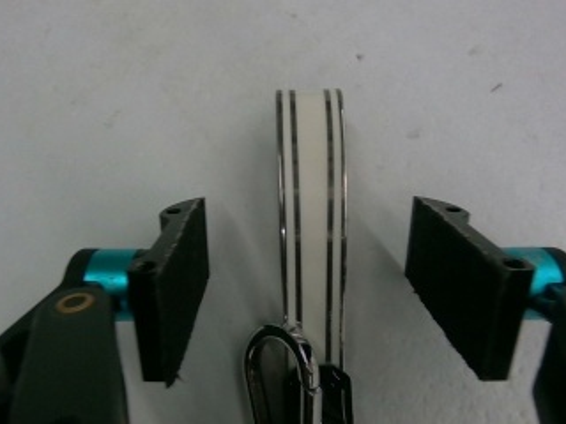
Query: Between the spot at (503, 382) and the metal clasp at (278, 371), how far is it? I need it in millimetres. Leave out the unit.
Result: 58
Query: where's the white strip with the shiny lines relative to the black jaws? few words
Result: between the two jaws
Query: Let me know the depth of the metal clasp at (278, 371). I need it in millimetres. Leave out the unit.
Result: 96
Query: From the spot at (50, 78), how far is the spot at (395, 221)? I need it in millimetres. Leave out the unit.
Result: 119
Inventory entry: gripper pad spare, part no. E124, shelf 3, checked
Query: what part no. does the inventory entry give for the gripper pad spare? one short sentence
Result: The part no. is E124.
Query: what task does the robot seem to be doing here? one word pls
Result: Grasping
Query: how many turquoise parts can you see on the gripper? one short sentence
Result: There are two turquoise parts on the gripper.
Query: Find the distance between the spot at (503, 382) and the camera. I need it in millimetres. Leave out the unit.
Result: 100
